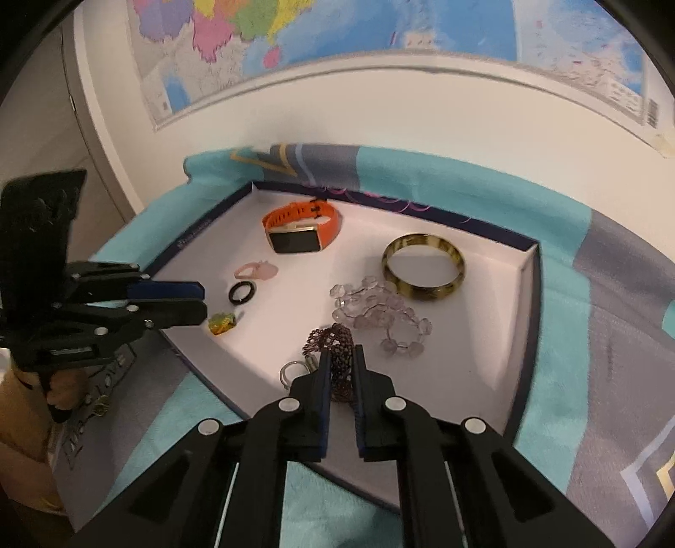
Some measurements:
the orange watch near (287, 235) width estimate ... 2.5 inches
depth reading for the orange watch near (287, 235) ... 7.9 inches
